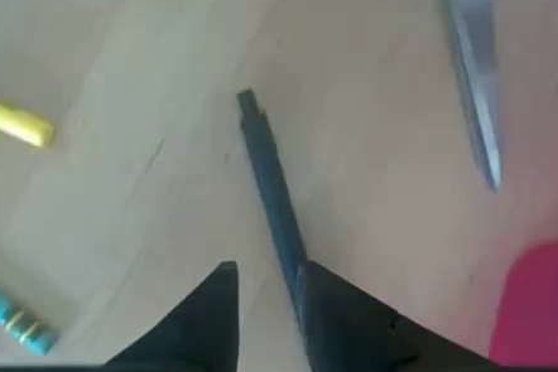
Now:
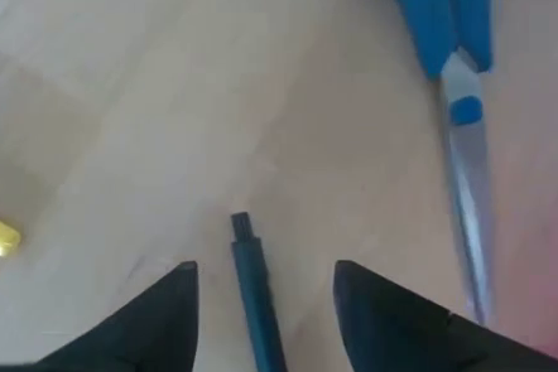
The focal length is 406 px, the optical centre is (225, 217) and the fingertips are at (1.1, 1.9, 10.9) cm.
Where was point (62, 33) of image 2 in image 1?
out of view
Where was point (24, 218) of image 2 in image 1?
[55, 112]
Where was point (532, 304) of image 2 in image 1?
[542, 166]
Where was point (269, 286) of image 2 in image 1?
[278, 159]
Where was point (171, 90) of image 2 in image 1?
out of view
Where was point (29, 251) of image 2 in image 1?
[62, 141]
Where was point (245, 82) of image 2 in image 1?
out of view
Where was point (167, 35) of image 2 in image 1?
out of view
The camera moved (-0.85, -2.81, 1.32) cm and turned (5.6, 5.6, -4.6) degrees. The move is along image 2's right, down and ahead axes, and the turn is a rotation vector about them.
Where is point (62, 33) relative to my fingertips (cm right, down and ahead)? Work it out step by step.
Match in image 1: out of view, so can't triangulate
Depth by eye: about 12.8 cm
Right of the camera = (x - centre x) * depth / focal length = (62 - 225) * 12.8 / 406 = -5.1 cm
Down from the camera = (y - centre y) * depth / focal length = (33 - 217) * 12.8 / 406 = -5.8 cm
Offset = (right, down, depth) - fingertips = (-5.1, -5.8, 12.8) - (1.1, 1.9, 10.9) = (-6.2, -7.7, 1.9) cm
Would the fingertips close on that exact spot? no
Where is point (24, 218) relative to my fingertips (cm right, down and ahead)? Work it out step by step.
Match in image 1: (55, 112)
Lens distortion: small
With the camera's turn undone = (55, 112) rotated by (-5.6, -5.6, 4.6) degrees = (19, 135)
Shift in y = 135 - 218 = -83 px
Pixels from centre = 135 - 217 = -82 px
Depth = (focal length * move down - pixels from centre * move ahead) / shift = (406 * (-2.81) - (-82) * 1.32) / (-83) = (-1140.86 - (-108.24)) / (-83) = -1032.62 / (-83) = 12.4 cm
Right of the camera = (x - centre x) * depth / focal length = (24 - 225) * 12.4 / 406 = -6.1 cm
Down from the camera = (y - centre y) * depth / focal length = (218 - 217) * 12.4 / 406 = 0.0 cm
Offset = (right, down, depth) - fingertips = (-6.1, 0.0, 12.4) - (1.1, 1.9, 10.9) = (-7.2, -1.9, 1.5) cm
Would the fingertips close on that exact spot? no
